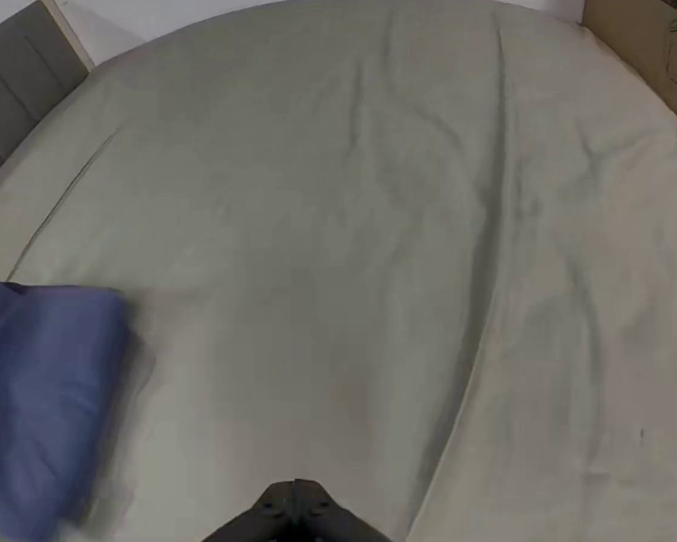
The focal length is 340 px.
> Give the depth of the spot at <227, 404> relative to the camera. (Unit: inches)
6.8 in
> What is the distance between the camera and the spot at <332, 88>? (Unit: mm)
362 mm
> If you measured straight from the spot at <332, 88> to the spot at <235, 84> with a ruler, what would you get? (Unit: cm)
14.6 cm
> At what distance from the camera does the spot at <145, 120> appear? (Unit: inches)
16.0 in
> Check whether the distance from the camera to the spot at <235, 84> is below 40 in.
yes
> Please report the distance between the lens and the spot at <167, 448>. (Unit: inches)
6.3 in
